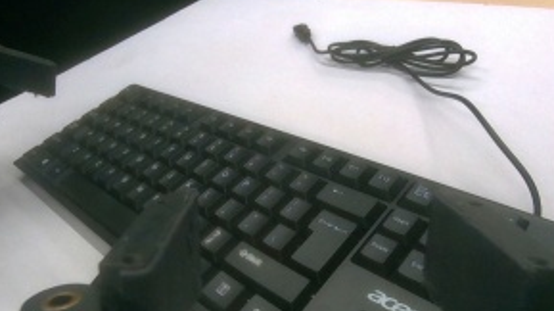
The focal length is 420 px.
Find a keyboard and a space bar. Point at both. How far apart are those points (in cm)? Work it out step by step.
Keyboard: pixel (317, 302), depth: about 18.3 cm
Space bar: pixel (104, 214), depth: about 26.1 cm
Offset in the image plane: about 13.0 cm
Depth offset = 26.1 - 18.3 = 7.8 cm
Distance = sqrt(offset in the image plane^2 + depth offset^2) = sqrt(13.0^2 + 7.8^2) = 15.2 cm
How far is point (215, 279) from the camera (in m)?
0.202
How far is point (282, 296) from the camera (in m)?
0.187
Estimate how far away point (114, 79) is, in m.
0.462
